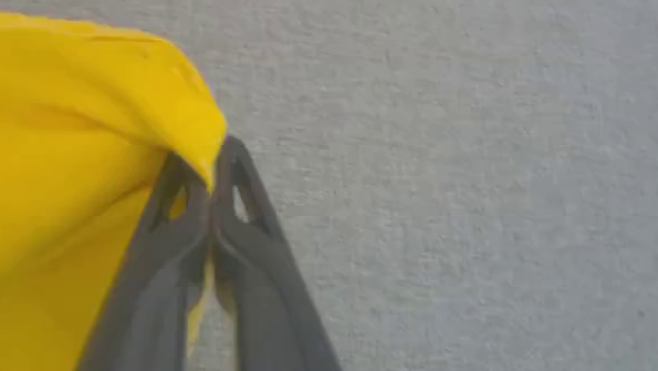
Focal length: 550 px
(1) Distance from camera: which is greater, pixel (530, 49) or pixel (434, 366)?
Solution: pixel (530, 49)
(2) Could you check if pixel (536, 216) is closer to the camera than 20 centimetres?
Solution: no
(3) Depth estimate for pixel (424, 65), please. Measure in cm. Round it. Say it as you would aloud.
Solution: twenty-seven centimetres
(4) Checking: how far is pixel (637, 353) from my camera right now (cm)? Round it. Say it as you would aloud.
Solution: twenty-seven centimetres
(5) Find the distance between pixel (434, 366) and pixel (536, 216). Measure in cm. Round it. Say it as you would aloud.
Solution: eight centimetres
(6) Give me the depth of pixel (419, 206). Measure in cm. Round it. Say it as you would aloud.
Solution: twenty-five centimetres
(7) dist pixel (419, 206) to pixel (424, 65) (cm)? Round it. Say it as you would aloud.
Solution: seven centimetres
